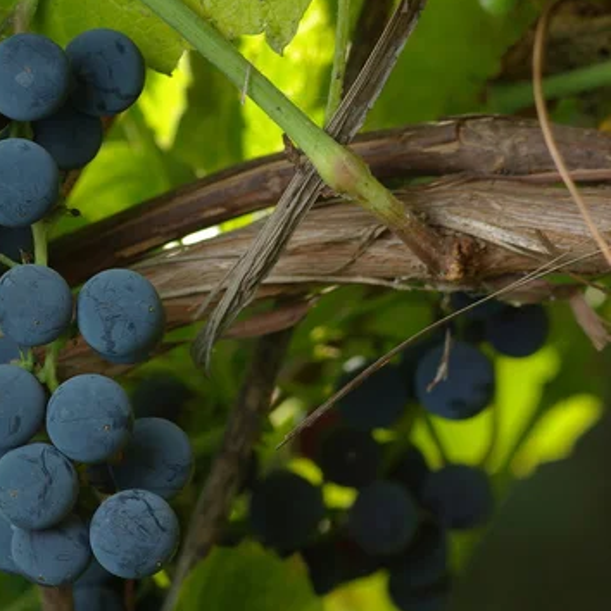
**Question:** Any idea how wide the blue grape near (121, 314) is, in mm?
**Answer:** around 16 millimeters

